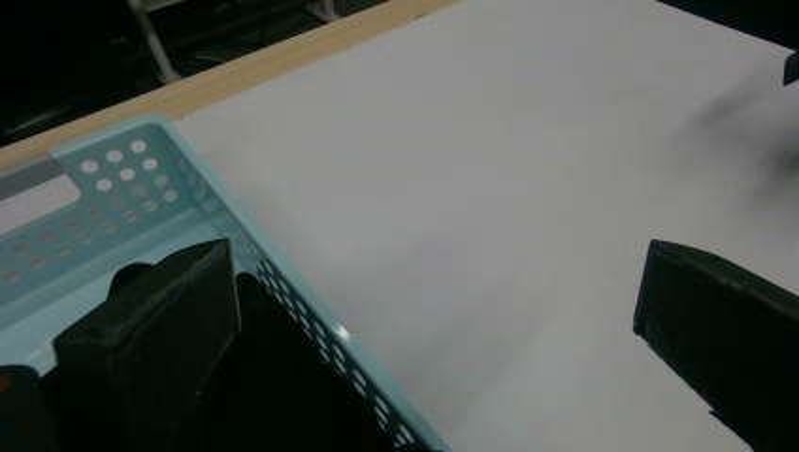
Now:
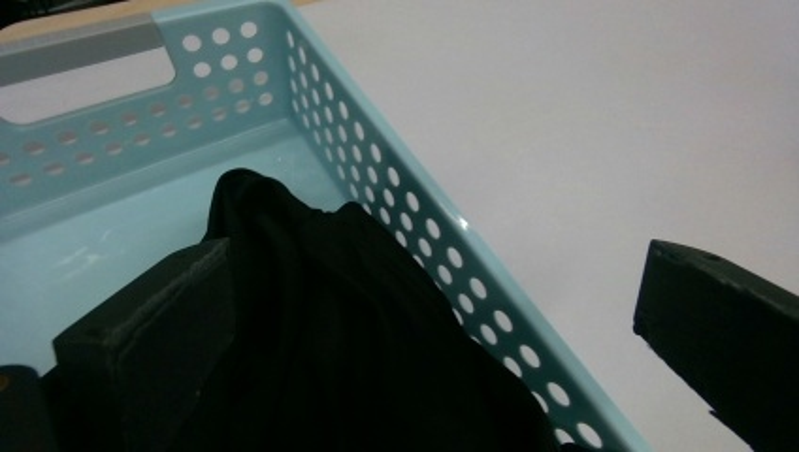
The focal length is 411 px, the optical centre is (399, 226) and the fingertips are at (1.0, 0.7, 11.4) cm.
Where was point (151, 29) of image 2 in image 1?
[50, 163]
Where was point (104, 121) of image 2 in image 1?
[23, 242]
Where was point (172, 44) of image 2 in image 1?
[72, 170]
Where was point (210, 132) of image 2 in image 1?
[124, 233]
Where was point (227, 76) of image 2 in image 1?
[128, 185]
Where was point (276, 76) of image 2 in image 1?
[173, 176]
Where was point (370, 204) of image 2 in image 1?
[258, 273]
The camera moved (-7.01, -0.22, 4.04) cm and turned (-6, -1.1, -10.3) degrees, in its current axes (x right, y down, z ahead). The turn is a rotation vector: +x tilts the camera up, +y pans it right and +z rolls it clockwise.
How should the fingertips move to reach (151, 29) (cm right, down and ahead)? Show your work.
Same point in image 1: (50, 163)
Lens distortion: small
Corrected for the turn = (50, 163) rotated by (6, 1.1, 10.3) degrees = (74, 57)
Disparity in x = 74 - 151 = -77 px
Pixels from centre = 74 - 399 = -325 px
Depth = (focal length * move right - pixels from centre * move ahead) / disparity = (411 * (-7.01) - (-325) * 4.04) / (-77) = (-2881.11 - (-1313)) / (-77) = -1568.11 / (-77) = 20.4 cm
Right of the camera ≈ -12.5 cm
Down from the camera ≈ -9.9 cm
From the fingertips = (right, down, depth) - fingertips = (-12.5, -9.9, 20.4) - (1.0, 0.7, 11.4) = (-13.5, -10.6, 9.0) cm
Between the fingers? no
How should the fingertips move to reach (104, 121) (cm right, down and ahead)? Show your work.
Same point in image 1: (23, 242)
Lens distortion: small
Corrected for the turn = (23, 242) rotated by (6, 1.1, 10.3) degrees = (41, 133)
Disparity in x = 41 - 104 = -63 px
Pixels from centre = 41 - 399 = -358 px
Depth = (focal length * move right - pixels from centre * move ahead) / disparity = (411 * (-7.01) - (-358) * 4.04) / (-63) = (-2881.11 - (-1446.32)) / (-63) = -1434.79 / (-63) = 22.8 cm
Right of the camera ≈ -16.6 cm
Down from the camera ≈ -5.9 cm
From the fingertips = (right, down, depth) - fingertips = (-16.6, -5.9, 22.8) - (1.0, 0.7, 11.4) = (-17.6, -6.6, 11.4) cm
Between the fingers? no
